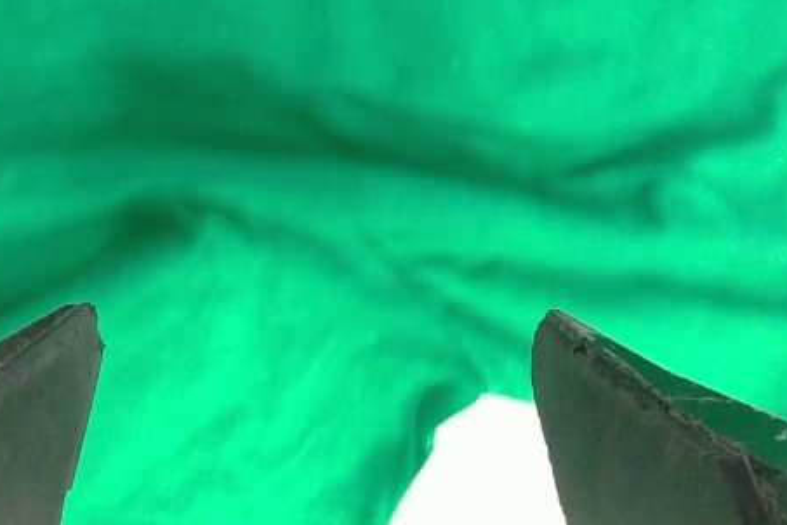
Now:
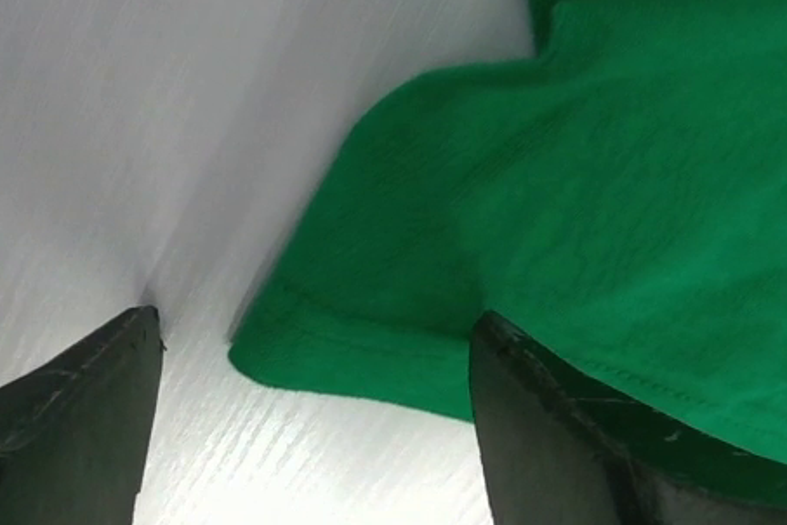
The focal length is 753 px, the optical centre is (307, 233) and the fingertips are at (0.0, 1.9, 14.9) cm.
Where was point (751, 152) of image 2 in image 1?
[130, 371]
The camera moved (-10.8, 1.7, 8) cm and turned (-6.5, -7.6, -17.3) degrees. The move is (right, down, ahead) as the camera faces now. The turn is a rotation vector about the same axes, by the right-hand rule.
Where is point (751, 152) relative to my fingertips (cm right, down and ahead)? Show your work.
Match in image 1: (130, 371)
Lens distortion: small
With the camera's turn undone = (130, 371) rotated by (6.5, 7.6, 17.3) degrees = (214, 241)
Shift in x = 214 - 751 = -537 px
Pixels from centre = 214 - 307 = -93 px
Depth = (focal length · move right - pixels from centre · move ahead) / shift = (753 · (-10.8) - (-93) · 8) / (-537) = (-8132.4 - (-744)) / (-537) = -7388.4 / (-537) = 13.8 cm
Right of the camera = (x - centre x) · depth / focal length = (751 - 307) · 13.8 / 753 = 8.1 cm
Down from the camera = (y - centre y) · depth / focal length = (152 - 233) · 13.8 / 753 = -1.5 cm
From the fingertips = (right, down, depth) - fingertips = (8.1, -1.5, 13.8) - (0.0, 1.9, 14.9) = (8.1, -3.4, -1.1) cm
Between the fingers? no
